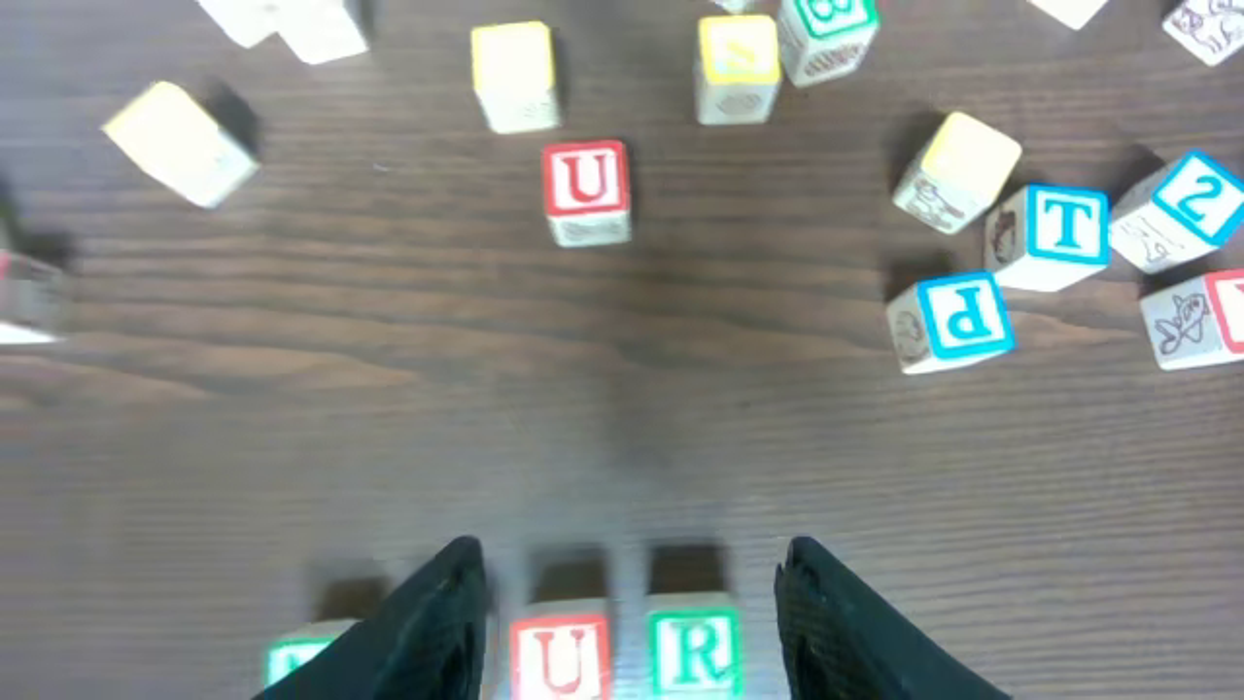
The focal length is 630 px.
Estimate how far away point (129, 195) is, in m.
0.272
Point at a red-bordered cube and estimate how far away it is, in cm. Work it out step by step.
Pixel: (586, 166)
Opposite edges: (583, 142), (590, 243)
Apparent size = sqrt((590 - 583)**2 + (243 - 142)**2) = 101 px
Real size ~ 3.8 cm
Distance from the camera = focal length * real size / apparent size = 630 * 3.8 / 101 = 23.7 cm
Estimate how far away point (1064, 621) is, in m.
0.231
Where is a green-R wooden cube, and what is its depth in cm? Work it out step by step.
Pixel: (692, 621)
Opposite edges: (649, 649), (740, 644)
Apparent size = sqrt((740 - 649)**2 + (649 - 644)**2) = 91 px
Real size ~ 3.0 cm
Distance from the camera = focal length * real size / apparent size = 630 * 3.0 / 91 = 20.8 cm
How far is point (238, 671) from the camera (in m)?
0.231
